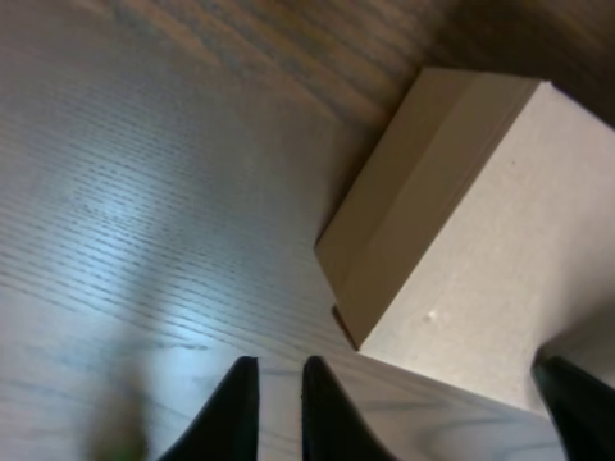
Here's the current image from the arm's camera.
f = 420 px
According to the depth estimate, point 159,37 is 21.3 centimetres from the camera.
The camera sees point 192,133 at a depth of 23.7 centimetres.
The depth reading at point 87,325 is 27.1 centimetres.
